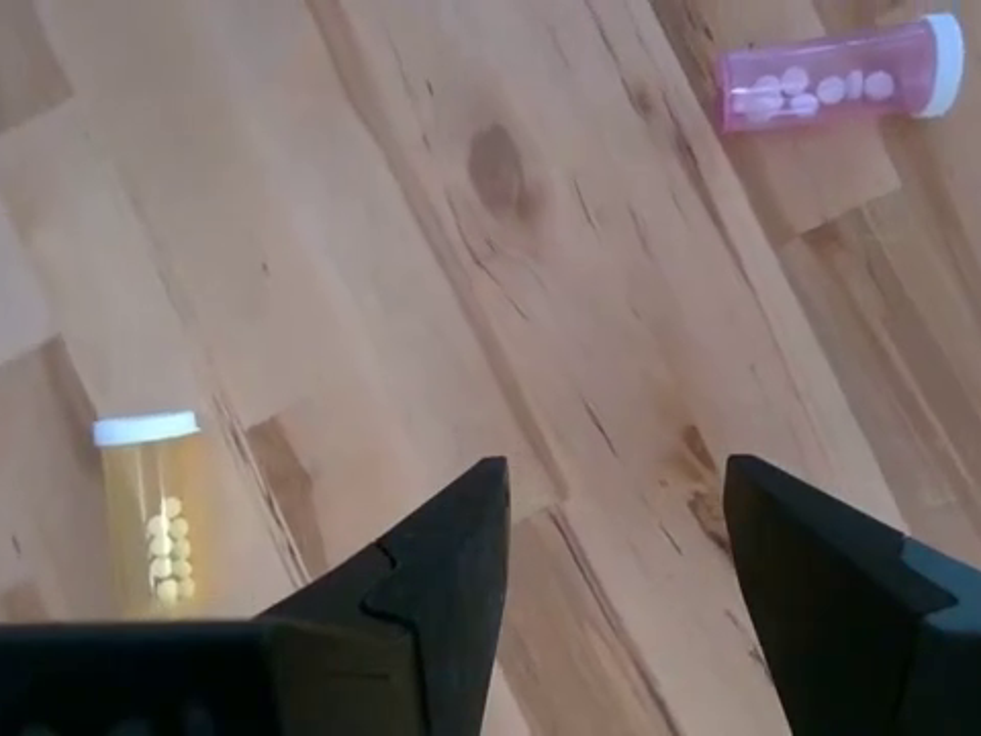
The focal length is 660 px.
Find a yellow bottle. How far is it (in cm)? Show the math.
Position in the image: (154, 448)
Edges: (109, 521), (205, 510)
Span in the image = sqrt((205 - 109)**2 + (521 - 510)**2) = 97 px
Real span ~ 3.0 cm
Distance = focal length * real span / span in the image = 660 * 3.0 / 97 = 20.4 cm
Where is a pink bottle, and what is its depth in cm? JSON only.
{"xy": [875, 72], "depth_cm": 19.4}
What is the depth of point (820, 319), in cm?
20.1
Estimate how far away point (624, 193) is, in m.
0.205
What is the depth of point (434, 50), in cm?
20.9
